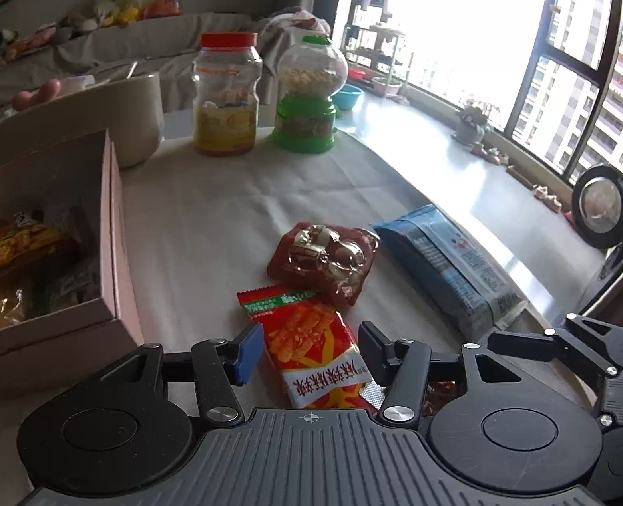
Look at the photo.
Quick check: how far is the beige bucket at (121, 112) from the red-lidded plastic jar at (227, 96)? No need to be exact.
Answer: 12 centimeters
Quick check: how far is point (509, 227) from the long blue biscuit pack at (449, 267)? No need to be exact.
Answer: 160 centimeters
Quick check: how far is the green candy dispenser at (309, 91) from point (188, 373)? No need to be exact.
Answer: 33 centimeters
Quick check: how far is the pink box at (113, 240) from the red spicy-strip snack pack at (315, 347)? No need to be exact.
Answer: 14 centimeters
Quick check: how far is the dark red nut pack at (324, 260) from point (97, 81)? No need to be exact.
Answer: 151 centimeters
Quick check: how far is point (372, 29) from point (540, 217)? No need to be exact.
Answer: 267 centimeters
